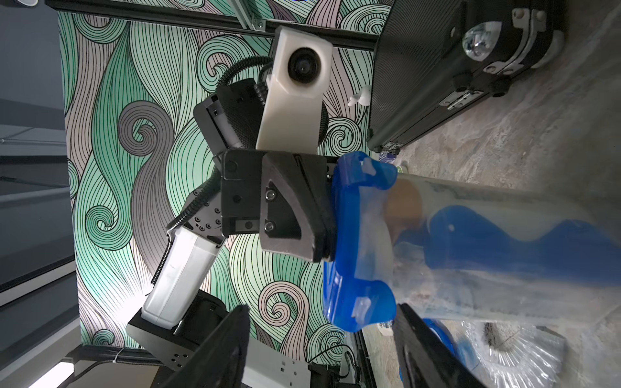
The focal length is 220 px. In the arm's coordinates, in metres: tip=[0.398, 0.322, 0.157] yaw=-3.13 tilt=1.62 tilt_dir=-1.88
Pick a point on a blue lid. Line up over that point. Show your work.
Blue lid: pixel (359, 301)
Where the gripper would land: (347, 321)
Offset right in the image ≈ 0.009 m
Offset up in the image ≈ 0.001 m
Image right, in the arm's axes = (cos(yaw), sin(yaw)) = (cos(-3.13), sin(-3.13)) = (-1.000, -0.012)
Image up, in the arm's axes = (-sin(yaw), cos(yaw)) = (0.012, -1.000)
Move = offset right · image right + offset up · image up = 0.009 · (-1.000, -0.012) + 0.001 · (0.012, -1.000) = (-0.009, -0.001) m
Target = tip + move = (0.398, 0.322) + (-0.009, -0.001) = (0.389, 0.321) m
Length of the move = √((-0.009)² + (-0.001)²) = 0.009 m
Already lined up (within 0.02 m)? 0.009 < 0.02, so yes
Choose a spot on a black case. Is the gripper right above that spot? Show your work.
Black case: pixel (430, 81)
Where the gripper would land: (347, 321)
Offset right in the image ≈ 0.146 m
Offset up in the image ≈ 0.132 m
Image right, in the arm's axes = (cos(yaw), sin(yaw)) = (cos(-3.13), sin(-3.13)) = (-1.000, -0.012)
Image up, in the arm's axes = (-sin(yaw), cos(yaw)) = (0.012, -1.000)
Move = offset right · image right + offset up · image up = 0.146 · (-1.000, -0.012) + 0.132 · (0.012, -1.000) = (-0.144, -0.134) m
Target = tip + move = (0.398, 0.322) + (-0.144, -0.134) = (0.254, 0.188) m
Length of the move = √((-0.144)² + (-0.134)²) = 0.197 m
Lined up (within 0.02 m)? 0.197 ≥ 0.02, so no
